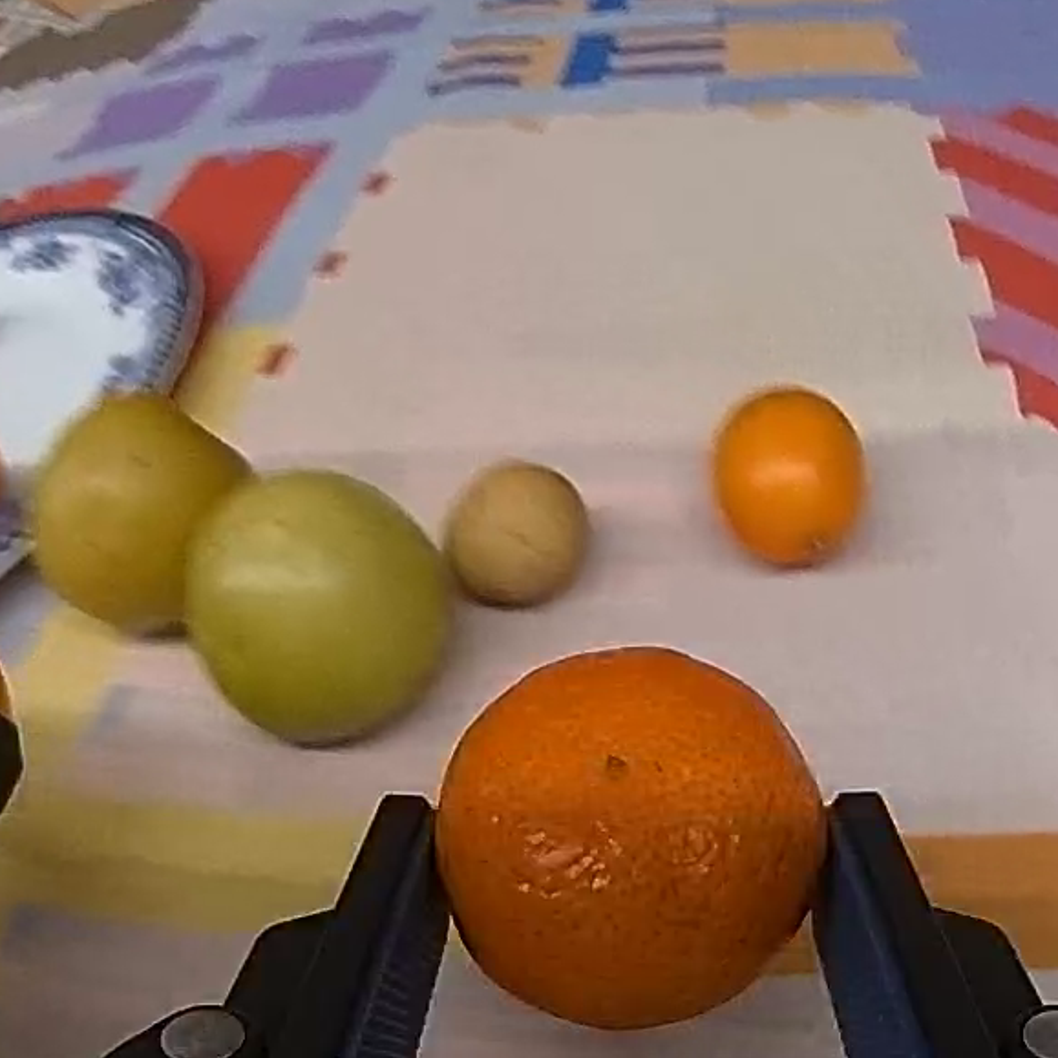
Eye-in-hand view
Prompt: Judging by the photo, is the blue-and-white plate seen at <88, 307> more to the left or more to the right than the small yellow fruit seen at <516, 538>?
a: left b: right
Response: a

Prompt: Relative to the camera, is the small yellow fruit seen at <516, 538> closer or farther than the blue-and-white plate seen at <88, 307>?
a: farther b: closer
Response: b

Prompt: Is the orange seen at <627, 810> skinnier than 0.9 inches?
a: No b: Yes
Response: a

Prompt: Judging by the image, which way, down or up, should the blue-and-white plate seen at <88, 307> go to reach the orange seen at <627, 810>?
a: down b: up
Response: a

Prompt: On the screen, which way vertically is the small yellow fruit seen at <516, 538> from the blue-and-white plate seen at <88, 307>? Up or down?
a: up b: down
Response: b

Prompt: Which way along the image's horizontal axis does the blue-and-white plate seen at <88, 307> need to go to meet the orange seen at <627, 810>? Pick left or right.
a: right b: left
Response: a

